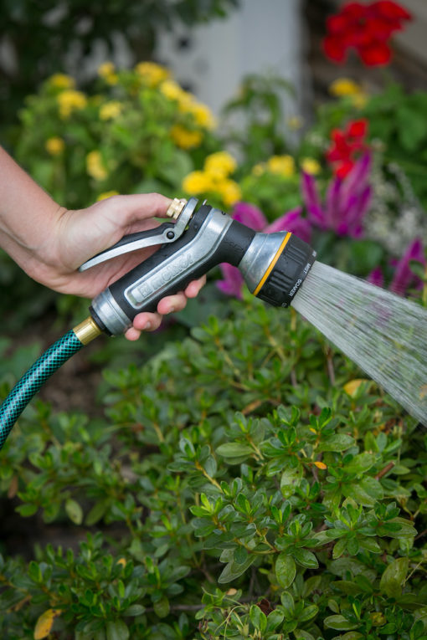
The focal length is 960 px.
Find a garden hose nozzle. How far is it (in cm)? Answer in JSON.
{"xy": [196, 258], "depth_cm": 83.3}
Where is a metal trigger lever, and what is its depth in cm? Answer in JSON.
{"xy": [148, 235], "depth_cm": 83.9}
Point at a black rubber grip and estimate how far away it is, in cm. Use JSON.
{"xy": [190, 272], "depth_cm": 83.9}
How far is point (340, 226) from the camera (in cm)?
125.5
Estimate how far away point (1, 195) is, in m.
0.868
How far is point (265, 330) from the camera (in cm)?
99.3
